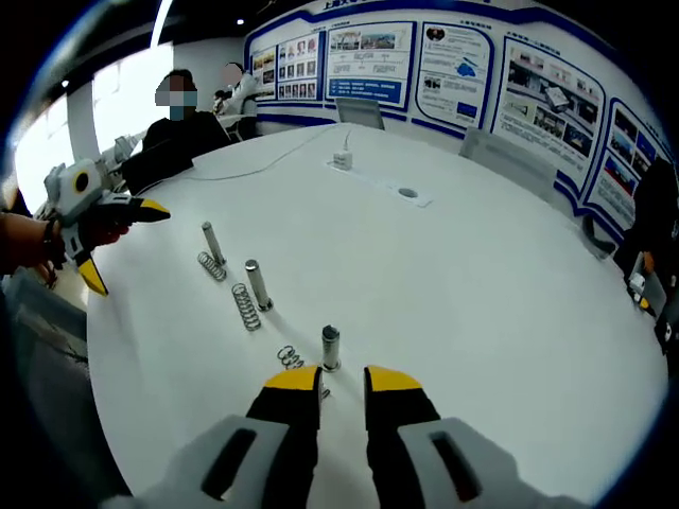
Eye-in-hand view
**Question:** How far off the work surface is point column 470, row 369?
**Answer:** 0.0cm

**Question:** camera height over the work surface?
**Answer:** 18.0cm

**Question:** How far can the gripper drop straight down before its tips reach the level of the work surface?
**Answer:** 4.9cm

